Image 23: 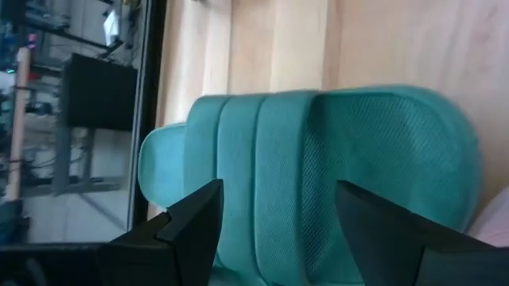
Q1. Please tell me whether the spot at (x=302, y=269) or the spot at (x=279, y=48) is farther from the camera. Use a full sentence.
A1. Of the spot at (x=302, y=269) and the spot at (x=279, y=48), the one sitting further away is the spot at (x=279, y=48).

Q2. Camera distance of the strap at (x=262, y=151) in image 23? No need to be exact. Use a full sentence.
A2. The strap at (x=262, y=151) in image 23 sits 5 in from the camera.

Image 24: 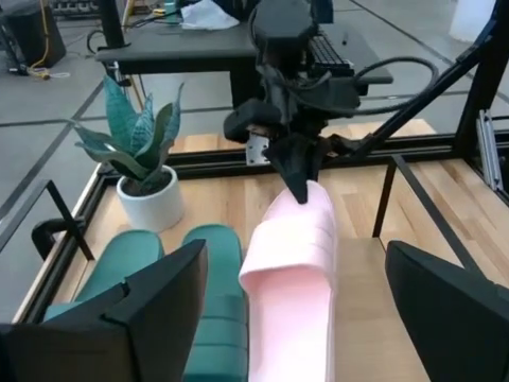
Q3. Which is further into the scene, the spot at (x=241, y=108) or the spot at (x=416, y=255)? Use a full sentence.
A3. Out of the spot at (x=241, y=108) and the spot at (x=416, y=255), the one further from the camera is the spot at (x=241, y=108).

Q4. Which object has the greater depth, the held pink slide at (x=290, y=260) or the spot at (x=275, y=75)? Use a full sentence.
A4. Between the spot at (x=275, y=75) and the held pink slide at (x=290, y=260), the one that lies farther from the camera is the spot at (x=275, y=75).

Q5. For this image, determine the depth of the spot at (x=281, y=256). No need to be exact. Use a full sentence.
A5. In camera coordinates, the spot at (x=281, y=256) has a depth of 14 in.

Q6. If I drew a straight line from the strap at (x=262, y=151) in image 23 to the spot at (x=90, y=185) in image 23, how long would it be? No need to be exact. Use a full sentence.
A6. The direct distance between the strap at (x=262, y=151) in image 23 and the spot at (x=90, y=185) in image 23 works out to 116 in.

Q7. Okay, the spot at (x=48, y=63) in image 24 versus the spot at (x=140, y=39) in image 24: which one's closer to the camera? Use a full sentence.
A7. Comparing the spot at (x=48, y=63) in image 24 with the spot at (x=140, y=39) in image 24, the nearer to the camera is the spot at (x=140, y=39) in image 24.

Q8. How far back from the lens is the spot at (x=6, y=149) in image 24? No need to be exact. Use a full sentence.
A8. Looking through the camera, the spot at (x=6, y=149) in image 24 is about 93 in away.

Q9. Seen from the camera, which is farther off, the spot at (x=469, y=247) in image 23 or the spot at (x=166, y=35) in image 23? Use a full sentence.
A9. For the spot at (x=469, y=247) in image 23 versus the spot at (x=166, y=35) in image 23, the deeper object is the spot at (x=166, y=35) in image 23.

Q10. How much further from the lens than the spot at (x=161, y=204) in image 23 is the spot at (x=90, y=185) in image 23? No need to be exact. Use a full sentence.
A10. The difference in camera distance, the spot at (x=90, y=185) in image 23 minus the spot at (x=161, y=204) in image 23, is 90 in.

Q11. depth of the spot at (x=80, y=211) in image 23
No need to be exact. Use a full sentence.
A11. The photo places the spot at (x=80, y=211) in image 23 at a depth of 127 in.

